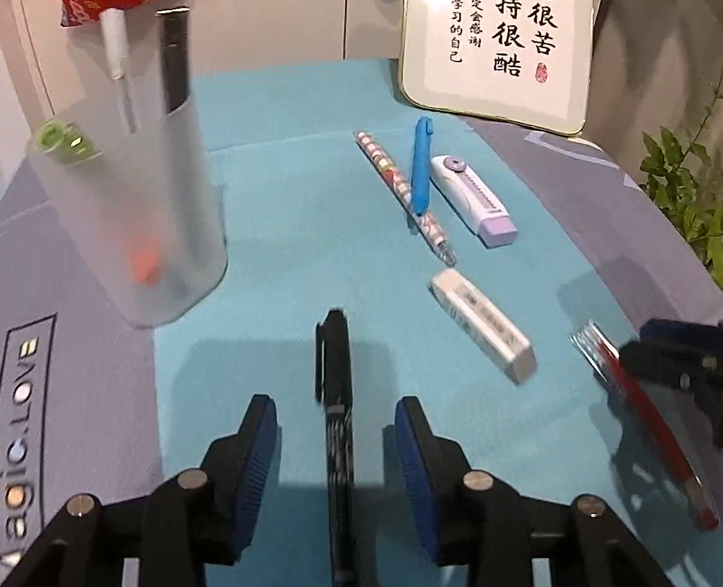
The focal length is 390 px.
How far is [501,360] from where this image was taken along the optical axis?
0.162 m

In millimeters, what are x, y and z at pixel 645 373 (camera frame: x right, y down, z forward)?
(126, 33, 134)

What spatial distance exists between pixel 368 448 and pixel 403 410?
0.036 m

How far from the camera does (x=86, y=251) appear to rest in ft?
0.405

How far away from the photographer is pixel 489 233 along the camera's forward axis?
20.6 cm

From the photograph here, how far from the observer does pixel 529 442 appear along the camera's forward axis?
143mm

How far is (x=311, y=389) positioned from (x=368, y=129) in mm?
214

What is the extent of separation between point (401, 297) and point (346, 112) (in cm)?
19.7

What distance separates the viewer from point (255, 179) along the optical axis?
235 mm

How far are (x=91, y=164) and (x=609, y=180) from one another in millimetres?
367

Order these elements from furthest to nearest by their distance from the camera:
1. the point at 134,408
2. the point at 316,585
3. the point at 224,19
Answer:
1. the point at 224,19
2. the point at 134,408
3. the point at 316,585

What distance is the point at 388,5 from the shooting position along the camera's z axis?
50.4 centimetres

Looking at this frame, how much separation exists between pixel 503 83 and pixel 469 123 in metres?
0.058

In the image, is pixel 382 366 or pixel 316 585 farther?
pixel 382 366

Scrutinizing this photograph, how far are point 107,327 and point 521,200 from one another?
0.264 metres

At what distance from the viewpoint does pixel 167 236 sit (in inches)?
5.41

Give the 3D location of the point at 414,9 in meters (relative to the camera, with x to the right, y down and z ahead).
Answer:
(0.050, -0.253, 0.273)

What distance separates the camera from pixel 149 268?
0.140m

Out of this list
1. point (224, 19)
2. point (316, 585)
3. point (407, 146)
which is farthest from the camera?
point (224, 19)

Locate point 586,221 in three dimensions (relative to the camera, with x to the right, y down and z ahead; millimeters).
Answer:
(162, -53, 242)

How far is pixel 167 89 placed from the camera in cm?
10.9

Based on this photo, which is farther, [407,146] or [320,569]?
[407,146]

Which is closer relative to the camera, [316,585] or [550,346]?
[316,585]
